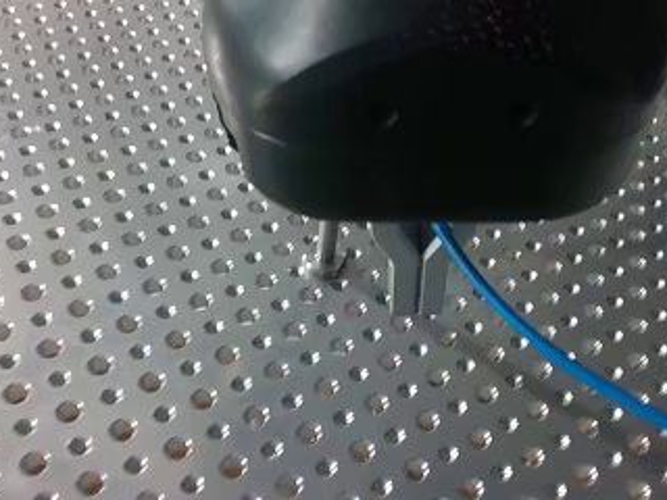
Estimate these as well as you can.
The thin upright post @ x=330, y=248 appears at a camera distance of 27cm.
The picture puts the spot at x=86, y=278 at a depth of 26cm.
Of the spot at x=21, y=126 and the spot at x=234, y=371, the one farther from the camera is the spot at x=21, y=126.
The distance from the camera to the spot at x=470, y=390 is 24cm.
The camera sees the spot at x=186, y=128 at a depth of 33cm.
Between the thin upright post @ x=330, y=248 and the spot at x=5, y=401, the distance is 13cm.
